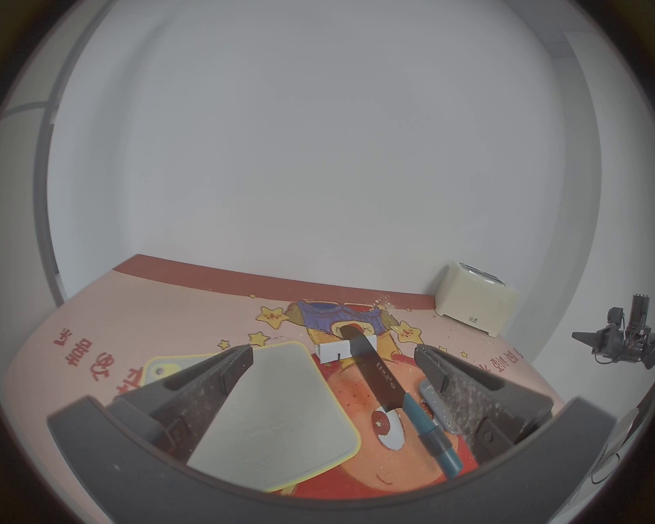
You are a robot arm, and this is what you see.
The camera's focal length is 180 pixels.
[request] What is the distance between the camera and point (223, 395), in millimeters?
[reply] ~64 millimeters.
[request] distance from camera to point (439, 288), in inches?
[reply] ~21.9 inches.
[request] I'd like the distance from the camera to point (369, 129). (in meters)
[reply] ~0.382 meters.
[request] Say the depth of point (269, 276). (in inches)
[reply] ~19.3 inches.
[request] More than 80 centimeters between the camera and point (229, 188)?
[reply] Nope.
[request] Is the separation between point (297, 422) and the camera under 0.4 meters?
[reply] Yep.
